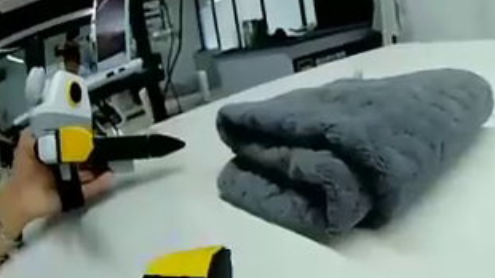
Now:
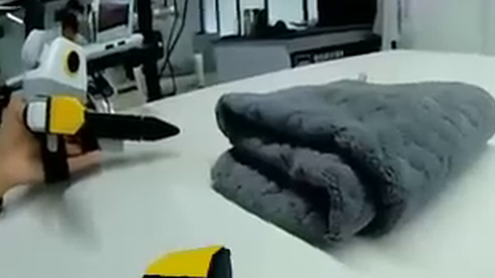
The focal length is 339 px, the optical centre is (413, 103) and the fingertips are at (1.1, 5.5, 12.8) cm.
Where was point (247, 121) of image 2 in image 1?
[246, 129]
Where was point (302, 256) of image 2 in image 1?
[305, 252]
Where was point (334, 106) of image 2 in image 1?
[328, 105]
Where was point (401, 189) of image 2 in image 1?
[393, 178]
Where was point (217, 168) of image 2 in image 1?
[223, 177]
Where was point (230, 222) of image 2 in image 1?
[236, 227]
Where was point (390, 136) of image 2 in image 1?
[379, 128]
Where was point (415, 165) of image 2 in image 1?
[406, 153]
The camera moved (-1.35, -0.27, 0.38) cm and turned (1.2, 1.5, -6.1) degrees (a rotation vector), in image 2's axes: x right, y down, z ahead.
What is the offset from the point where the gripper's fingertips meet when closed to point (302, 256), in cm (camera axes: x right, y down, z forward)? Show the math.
In image 1: (305, 252)
Lens distortion: significant, but it mostly cancels in the depth
Without the rotation = (305, 252) rotated by (-1.2, -1.5, 6.1) degrees = (278, 249)
Disparity in x = 278 - 302 = -24 px
Pixels from centre = 278 - 413 = -135 px
Depth = (focal length · move right - pixels from centre · move ahead) / disparity = (339 · (-1.35) - (-135) · 0.38) / (-24) = (-457.65 - (-51.3)) / (-24) = -406.35 / (-24) = 16.9 cm
Right of the camera ≈ -6.3 cm
Down from the camera ≈ 8.5 cm
From the fingertips = (right, down, depth) - fingertips = (-6.3, 8.5, 16.9) - (1.1, 5.5, 12.8) = (-7.4, 3.0, 4.1) cm
Between the fingers? no
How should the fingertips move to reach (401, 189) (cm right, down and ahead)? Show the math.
In image 1: (393, 178)
Lens distortion: small
Without the rotation = (393, 178) rotated by (-1.2, -1.5, 6.1) degrees = (376, 183)
Disparity in x = 376 - 401 = -25 px
Pixels from centre = 376 - 413 = -37 px
Depth = (focal length · move right - pixels from centre · move ahead) / disparity = (339 · (-1.35) - (-37) · 0.38) / (-25) = (-457.65 - (-14.06)) / (-25) = -443.59 / (-25) = 17.7 cm
Right of the camera = (x - centre x) · depth / focal length = (401 - 413) · 17.7 / 339 = -0.6 cm
Down from the camera = (y - centre y) · depth / focal length = (189 - 103) · 17.7 / 339 = 4.5 cm
From the fingertips = (right, down, depth) - fingertips = (-0.6, 4.5, 17.7) - (1.1, 5.5, 12.8) = (-1.7, -1.0, 4.9) cm
Between the fingers? no
